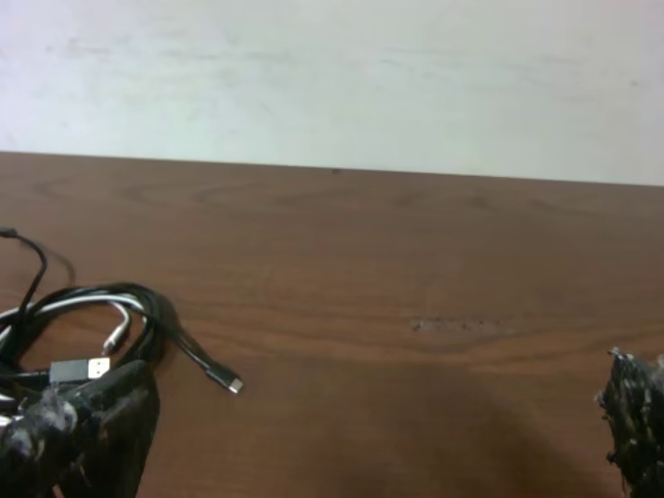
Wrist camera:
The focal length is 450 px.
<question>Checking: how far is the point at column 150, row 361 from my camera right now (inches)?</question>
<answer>13.0 in</answer>
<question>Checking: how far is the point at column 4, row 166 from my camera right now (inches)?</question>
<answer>25.1 in</answer>
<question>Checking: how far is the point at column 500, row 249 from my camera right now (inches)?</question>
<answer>17.4 in</answer>
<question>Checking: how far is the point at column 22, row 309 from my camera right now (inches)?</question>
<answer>14.0 in</answer>
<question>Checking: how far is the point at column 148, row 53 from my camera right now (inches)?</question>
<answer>22.9 in</answer>
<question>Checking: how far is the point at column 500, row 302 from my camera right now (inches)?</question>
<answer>14.7 in</answer>
